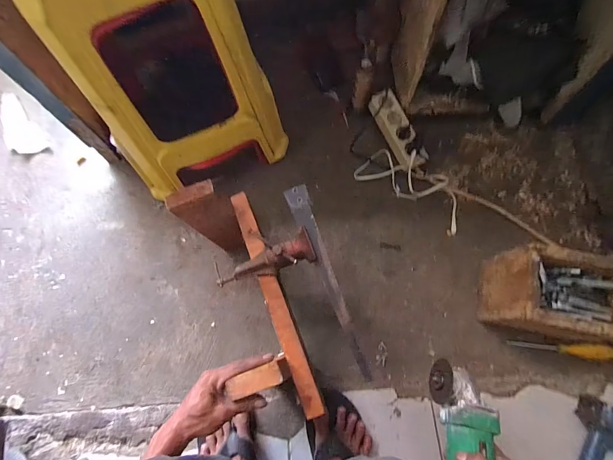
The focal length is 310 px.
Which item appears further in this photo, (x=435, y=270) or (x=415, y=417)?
(x=435, y=270)

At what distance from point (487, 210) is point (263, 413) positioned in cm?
68.6

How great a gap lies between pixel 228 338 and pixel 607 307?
74.7 cm

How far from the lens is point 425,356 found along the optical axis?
655mm

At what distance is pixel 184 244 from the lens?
0.752m

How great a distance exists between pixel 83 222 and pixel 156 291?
0.930 feet

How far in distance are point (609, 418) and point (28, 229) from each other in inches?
51.98

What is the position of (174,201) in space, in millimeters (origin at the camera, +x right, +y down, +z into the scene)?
(-209, -45, 489)

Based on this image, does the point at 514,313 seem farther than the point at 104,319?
No

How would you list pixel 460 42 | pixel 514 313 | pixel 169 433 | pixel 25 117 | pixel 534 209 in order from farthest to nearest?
pixel 25 117 → pixel 534 209 → pixel 460 42 → pixel 514 313 → pixel 169 433

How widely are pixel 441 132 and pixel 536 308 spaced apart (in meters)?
0.477

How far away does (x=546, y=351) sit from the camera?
0.675 meters

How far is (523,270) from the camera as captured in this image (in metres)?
0.555

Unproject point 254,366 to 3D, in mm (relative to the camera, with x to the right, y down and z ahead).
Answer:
(-74, 195, 428)

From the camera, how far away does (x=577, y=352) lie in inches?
25.64

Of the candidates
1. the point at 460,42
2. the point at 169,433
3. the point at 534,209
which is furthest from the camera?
the point at 534,209

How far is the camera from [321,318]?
0.686 metres

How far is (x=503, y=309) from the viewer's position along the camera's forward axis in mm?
588

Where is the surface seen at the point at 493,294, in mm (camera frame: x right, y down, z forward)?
(386, 135, 632)

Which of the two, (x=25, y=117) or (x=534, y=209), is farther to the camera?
(x=25, y=117)

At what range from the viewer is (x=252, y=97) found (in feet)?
2.087

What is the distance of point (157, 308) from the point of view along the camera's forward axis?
2.262 feet

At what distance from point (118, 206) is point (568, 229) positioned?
110.8 cm
